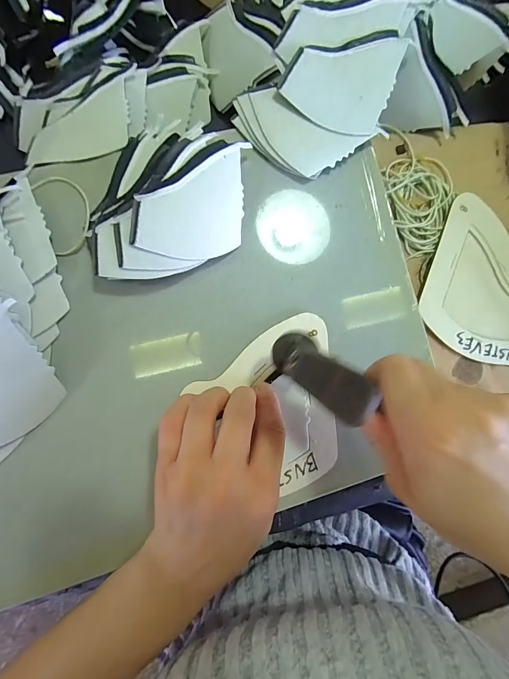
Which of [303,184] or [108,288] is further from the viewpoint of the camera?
[303,184]

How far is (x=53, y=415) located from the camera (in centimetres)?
22.1

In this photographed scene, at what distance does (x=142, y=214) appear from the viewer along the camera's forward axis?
20.7 cm

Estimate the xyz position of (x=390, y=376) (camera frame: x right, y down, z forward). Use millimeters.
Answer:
(70, 19, 164)

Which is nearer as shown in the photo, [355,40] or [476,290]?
[355,40]

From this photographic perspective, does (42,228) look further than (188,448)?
Yes

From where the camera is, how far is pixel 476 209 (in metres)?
0.279

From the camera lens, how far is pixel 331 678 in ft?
0.518

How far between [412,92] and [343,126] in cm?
8.2

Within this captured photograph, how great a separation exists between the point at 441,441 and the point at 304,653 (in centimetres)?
13.4

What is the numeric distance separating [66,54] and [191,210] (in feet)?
0.573

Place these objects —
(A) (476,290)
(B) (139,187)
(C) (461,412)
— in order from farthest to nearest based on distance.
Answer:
(A) (476,290), (B) (139,187), (C) (461,412)

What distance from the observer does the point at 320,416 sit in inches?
9.44

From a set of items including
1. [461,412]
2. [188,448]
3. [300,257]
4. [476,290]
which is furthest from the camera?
[476,290]

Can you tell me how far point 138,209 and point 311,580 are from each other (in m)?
0.309

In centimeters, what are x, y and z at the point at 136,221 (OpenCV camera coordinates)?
(-7.7, -7.7, 20.7)

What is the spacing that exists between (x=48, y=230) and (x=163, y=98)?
14.7 cm

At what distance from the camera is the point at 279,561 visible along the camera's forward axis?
0.923 feet

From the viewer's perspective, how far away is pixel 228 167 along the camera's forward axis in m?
0.224

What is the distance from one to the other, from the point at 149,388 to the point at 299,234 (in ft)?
0.536

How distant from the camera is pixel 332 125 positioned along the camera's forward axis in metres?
0.240

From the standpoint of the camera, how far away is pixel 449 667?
0.153 meters

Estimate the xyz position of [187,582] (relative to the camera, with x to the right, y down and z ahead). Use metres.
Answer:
(-0.039, 0.140, 0.183)
